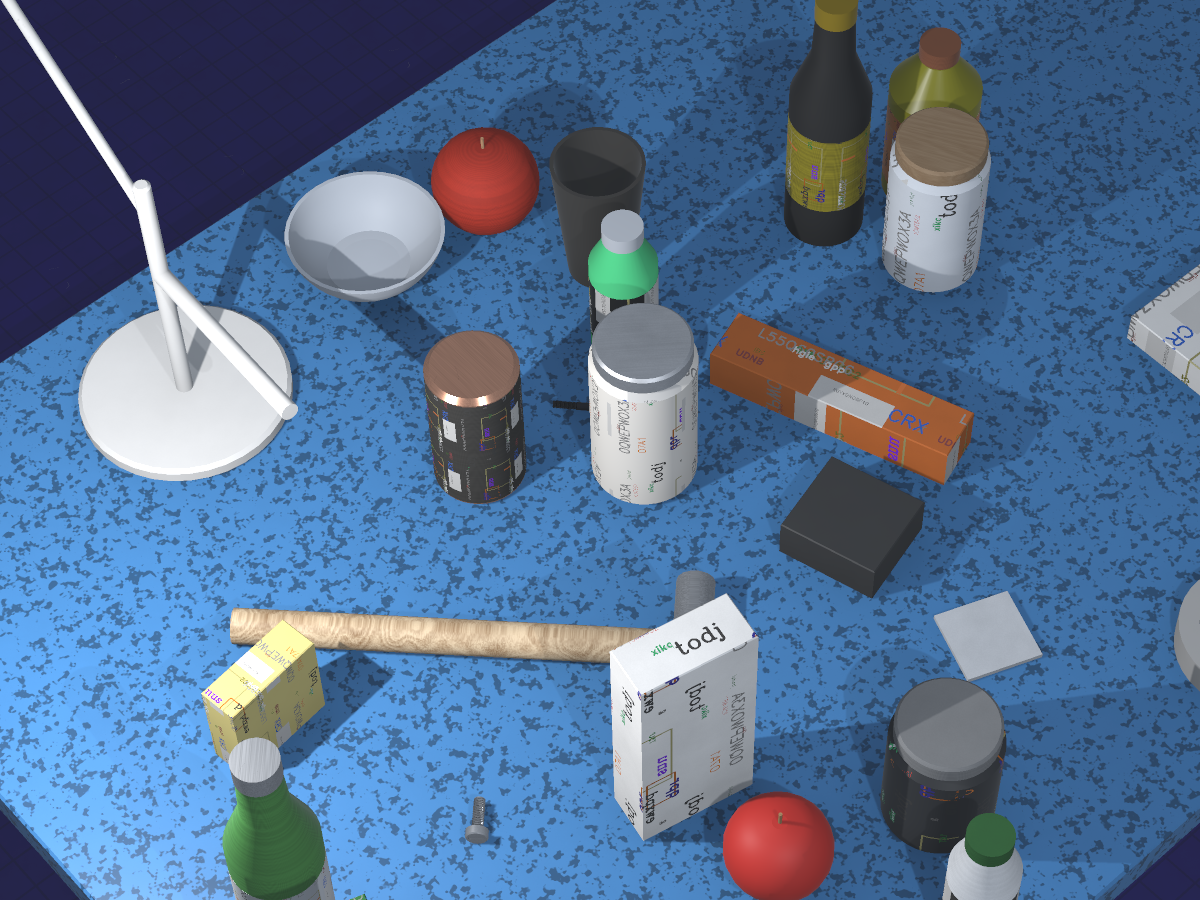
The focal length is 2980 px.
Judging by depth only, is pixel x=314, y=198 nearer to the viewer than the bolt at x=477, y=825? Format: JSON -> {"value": false}
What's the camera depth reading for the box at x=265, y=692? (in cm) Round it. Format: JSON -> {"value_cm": 193}
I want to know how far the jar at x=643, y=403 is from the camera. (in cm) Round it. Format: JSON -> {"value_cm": 200}
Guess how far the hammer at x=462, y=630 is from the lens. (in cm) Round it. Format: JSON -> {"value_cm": 202}
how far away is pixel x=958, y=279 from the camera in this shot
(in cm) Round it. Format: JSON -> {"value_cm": 220}
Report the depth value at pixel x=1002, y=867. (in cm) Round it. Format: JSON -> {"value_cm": 180}
